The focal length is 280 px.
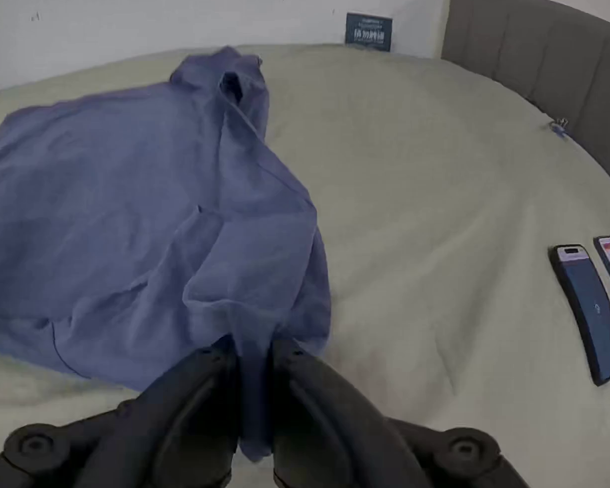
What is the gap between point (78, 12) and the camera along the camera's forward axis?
0.534 meters

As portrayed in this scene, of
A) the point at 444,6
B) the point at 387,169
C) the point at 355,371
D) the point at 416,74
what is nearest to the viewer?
the point at 355,371

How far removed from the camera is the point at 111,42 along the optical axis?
0.663m

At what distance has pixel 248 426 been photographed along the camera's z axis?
0.089 metres

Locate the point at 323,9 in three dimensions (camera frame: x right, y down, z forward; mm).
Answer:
(95, -781, 738)

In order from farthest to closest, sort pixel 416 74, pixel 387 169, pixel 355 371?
pixel 416 74 > pixel 387 169 > pixel 355 371

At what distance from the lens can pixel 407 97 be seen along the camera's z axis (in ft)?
1.380

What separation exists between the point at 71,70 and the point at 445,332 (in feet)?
4.310

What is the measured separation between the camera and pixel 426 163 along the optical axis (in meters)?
0.294

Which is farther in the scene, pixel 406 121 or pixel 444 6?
pixel 444 6

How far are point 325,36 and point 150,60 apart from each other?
596 millimetres

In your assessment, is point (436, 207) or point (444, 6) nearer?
point (436, 207)

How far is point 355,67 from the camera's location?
54.1cm

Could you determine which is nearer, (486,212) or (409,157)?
(486,212)

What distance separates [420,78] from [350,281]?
1.831ft

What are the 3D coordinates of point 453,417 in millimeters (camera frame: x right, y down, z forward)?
(91, 103, 135)

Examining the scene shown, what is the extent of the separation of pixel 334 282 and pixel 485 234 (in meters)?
0.156

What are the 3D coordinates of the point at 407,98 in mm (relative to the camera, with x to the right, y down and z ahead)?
(181, -235, 417)

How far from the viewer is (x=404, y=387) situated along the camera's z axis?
0.489ft

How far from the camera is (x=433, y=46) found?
2.813ft

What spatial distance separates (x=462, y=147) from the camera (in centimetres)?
32.4

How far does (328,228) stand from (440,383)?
137 millimetres

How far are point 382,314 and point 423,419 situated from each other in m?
0.072
